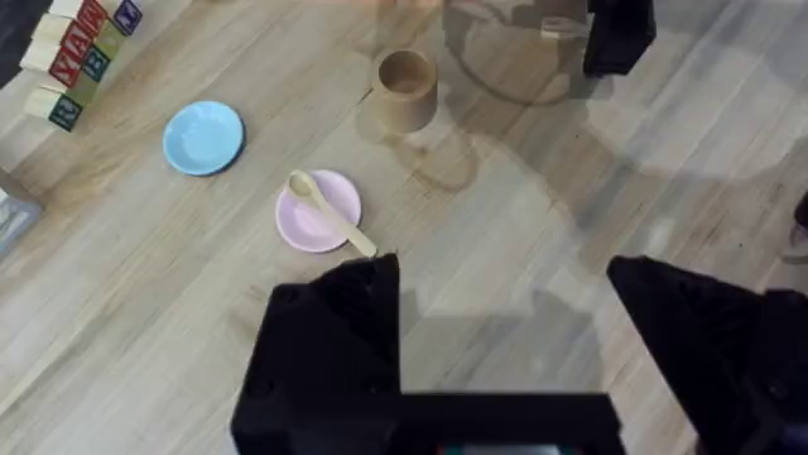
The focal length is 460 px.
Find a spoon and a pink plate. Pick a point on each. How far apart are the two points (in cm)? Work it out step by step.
Spoon: pixel (301, 183), depth ~ 42.8 cm
Pink plate: pixel (304, 228), depth ~ 42.6 cm
Offset across the image ~ 4.1 cm
Depth offset = 42.8 - 42.6 = 0.2 cm
Total distance = sqrt(offset across the image**2 + depth offset**2) = sqrt(4.1**2 + 0.2**2) = 4.1 cm
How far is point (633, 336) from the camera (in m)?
0.390
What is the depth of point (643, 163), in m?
0.429
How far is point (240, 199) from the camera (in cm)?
44.2
